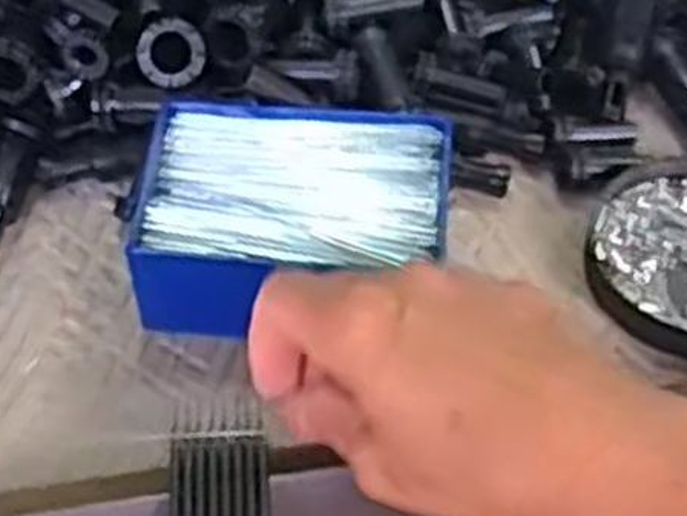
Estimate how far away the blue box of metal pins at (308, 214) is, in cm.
44.5
